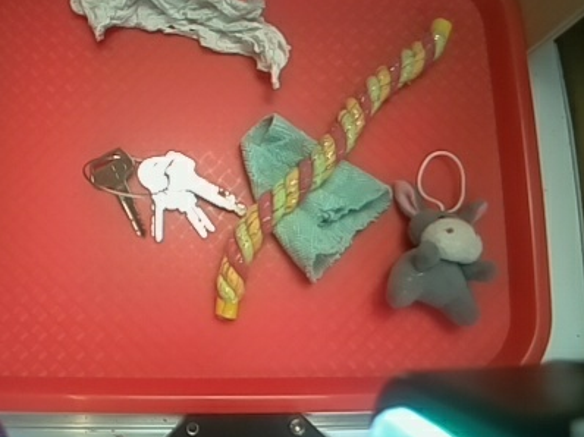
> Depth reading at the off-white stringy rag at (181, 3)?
0.311 metres
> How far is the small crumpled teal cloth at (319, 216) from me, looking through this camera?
0.290 metres
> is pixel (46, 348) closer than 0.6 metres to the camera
Yes
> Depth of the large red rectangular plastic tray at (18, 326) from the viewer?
0.258 metres
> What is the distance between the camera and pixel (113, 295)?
0.273 metres
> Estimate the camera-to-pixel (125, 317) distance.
0.272 metres
